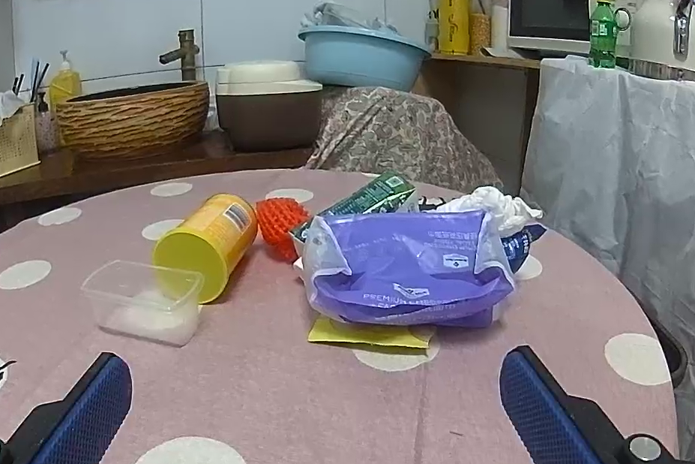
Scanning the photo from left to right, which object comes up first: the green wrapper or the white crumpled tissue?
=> The green wrapper.
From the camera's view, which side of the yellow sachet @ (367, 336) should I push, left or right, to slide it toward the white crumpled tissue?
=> Left.
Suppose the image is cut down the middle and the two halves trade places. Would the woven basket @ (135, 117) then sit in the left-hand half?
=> No.
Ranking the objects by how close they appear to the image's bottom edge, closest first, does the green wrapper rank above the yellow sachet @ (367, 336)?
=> No.
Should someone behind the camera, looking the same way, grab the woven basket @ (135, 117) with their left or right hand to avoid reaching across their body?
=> Left.
